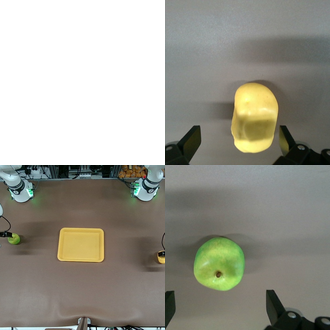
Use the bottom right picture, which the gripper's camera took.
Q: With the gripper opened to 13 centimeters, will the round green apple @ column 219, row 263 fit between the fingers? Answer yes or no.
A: Yes.
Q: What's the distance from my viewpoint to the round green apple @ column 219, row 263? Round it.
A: About 21 centimeters.
